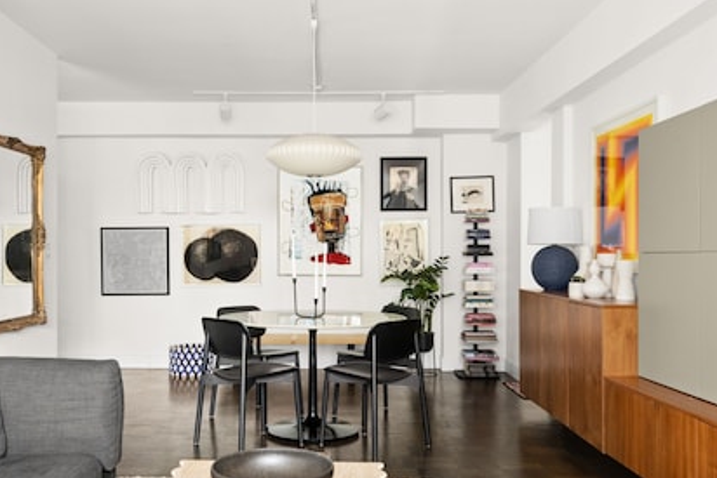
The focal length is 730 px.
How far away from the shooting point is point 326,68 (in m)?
6.20

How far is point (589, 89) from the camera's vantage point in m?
5.33

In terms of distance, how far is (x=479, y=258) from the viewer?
7775 mm

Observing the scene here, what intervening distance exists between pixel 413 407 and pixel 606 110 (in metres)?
2.64

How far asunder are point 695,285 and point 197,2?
3.27 metres

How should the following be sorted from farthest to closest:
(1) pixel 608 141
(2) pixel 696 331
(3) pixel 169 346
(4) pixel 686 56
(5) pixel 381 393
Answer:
(3) pixel 169 346 → (5) pixel 381 393 → (1) pixel 608 141 → (4) pixel 686 56 → (2) pixel 696 331

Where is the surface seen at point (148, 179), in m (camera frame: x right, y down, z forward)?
(-2.28, -0.64, 7.84)

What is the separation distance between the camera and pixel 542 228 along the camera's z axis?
17.0 ft

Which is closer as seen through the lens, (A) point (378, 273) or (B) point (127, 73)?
(B) point (127, 73)

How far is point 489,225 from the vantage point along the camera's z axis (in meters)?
7.74

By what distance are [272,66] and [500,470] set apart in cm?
374

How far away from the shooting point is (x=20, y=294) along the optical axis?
4.80 meters

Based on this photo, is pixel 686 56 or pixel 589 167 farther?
pixel 589 167

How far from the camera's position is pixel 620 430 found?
149 inches

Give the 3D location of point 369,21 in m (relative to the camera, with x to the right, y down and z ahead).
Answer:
(0.07, -1.46, 4.98)

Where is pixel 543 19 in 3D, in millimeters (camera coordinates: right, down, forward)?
(1229, -1458, 5003)

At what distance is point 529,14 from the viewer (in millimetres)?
4891

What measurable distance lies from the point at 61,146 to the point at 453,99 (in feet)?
13.9

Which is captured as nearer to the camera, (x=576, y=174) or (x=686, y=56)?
(x=686, y=56)

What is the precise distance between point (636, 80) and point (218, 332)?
305cm

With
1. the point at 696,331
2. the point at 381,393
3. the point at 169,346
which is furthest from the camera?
the point at 169,346

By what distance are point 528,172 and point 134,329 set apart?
4421mm

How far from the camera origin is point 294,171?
476 cm
